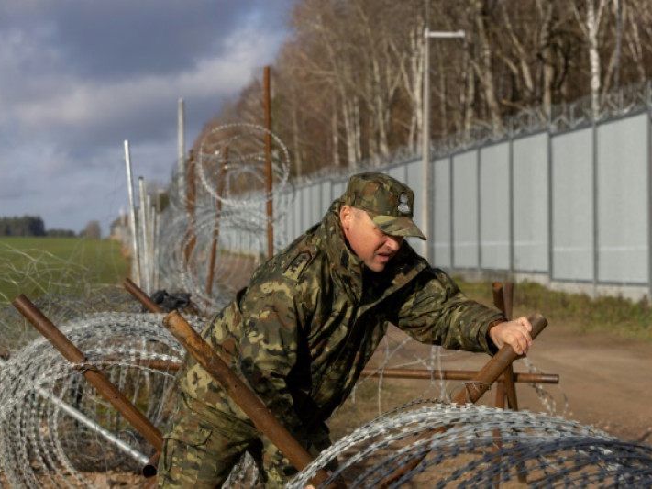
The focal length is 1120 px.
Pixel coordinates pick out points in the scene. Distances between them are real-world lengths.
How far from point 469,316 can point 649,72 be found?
124 ft

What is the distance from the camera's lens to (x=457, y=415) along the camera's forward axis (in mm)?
2801

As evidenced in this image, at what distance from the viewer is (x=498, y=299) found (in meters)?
5.67

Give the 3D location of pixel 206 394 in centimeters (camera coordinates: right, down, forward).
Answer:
(-37, 47, 353)

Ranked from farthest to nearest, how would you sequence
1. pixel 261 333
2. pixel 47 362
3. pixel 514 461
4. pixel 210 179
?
pixel 210 179, pixel 47 362, pixel 261 333, pixel 514 461

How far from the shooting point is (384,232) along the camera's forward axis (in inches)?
136

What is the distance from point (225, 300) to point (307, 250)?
8.36 m

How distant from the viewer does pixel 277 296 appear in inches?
134

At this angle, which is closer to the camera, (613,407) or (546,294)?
(613,407)

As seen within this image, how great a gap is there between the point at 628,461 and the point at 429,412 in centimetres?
50

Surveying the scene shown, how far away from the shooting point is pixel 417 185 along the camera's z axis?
3143 cm

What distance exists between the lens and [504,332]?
11.4 feet

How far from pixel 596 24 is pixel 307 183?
664 inches

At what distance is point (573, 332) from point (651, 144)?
13.4 feet

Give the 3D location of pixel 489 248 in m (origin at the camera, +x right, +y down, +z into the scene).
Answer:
(3.80, 0.09, 26.02)

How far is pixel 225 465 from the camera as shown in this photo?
3.63 metres

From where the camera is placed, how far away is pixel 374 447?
2810 mm

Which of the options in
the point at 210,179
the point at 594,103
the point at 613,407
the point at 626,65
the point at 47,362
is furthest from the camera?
the point at 626,65

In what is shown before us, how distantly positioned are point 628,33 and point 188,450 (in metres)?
35.8

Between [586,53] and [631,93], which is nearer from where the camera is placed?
[631,93]

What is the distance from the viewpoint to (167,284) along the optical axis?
14.0 meters

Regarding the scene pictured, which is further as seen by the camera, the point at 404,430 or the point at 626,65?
the point at 626,65

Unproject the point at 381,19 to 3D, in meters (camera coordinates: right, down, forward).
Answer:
(2.02, -8.12, 40.52)
